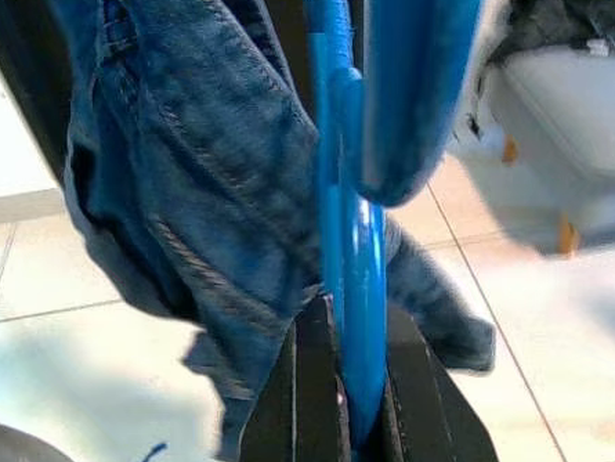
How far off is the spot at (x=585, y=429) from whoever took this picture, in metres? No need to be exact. 0.91 metres.
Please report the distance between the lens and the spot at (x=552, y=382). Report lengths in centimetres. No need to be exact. 97 centimetres.
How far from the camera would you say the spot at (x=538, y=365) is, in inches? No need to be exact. 39 inches.
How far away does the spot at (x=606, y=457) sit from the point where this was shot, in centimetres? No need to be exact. 88 centimetres.
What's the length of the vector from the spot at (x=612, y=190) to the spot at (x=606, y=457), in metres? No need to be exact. 0.44 metres.
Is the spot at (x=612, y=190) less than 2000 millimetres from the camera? Yes.
